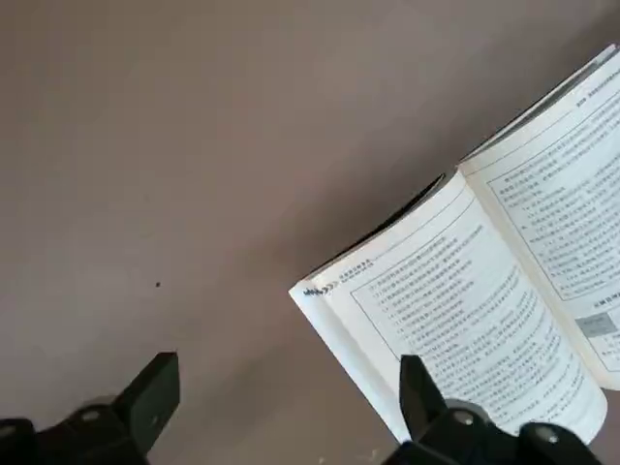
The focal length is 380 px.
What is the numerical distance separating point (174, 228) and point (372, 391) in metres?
0.20

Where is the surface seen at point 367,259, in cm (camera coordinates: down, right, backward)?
(1.5, 3.9, -26.2)

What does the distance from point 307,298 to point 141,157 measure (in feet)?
0.53

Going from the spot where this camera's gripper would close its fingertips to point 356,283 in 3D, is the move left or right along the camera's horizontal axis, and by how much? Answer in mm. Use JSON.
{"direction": "right", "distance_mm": 40}

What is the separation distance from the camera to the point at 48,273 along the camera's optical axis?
0.27m

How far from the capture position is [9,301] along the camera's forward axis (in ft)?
0.88

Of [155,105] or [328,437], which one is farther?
[328,437]

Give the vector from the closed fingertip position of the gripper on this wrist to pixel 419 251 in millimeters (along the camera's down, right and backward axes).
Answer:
(-41, 83, -105)

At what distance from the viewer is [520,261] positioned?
11.64 inches

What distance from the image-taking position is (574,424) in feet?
0.96

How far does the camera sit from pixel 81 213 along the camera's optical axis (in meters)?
0.27

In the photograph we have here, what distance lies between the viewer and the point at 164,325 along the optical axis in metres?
0.28

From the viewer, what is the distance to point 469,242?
0.27m

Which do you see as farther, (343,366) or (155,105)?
(343,366)

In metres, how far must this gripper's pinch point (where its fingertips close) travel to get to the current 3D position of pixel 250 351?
0.15

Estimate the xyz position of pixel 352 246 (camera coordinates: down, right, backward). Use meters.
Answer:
(0.007, 0.032, -0.296)

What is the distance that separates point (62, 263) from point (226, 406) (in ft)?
0.53

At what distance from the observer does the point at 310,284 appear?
27.8cm

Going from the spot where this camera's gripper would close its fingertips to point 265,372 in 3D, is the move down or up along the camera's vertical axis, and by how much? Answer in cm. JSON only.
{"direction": "down", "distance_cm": 5.6}

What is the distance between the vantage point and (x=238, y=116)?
276mm

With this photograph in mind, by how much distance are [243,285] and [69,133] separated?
164 millimetres

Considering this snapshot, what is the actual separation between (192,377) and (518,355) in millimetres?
249

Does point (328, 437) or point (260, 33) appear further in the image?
point (328, 437)

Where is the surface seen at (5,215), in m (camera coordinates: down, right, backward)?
(-0.016, -0.217, -0.263)

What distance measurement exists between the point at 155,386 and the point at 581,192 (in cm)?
32.1
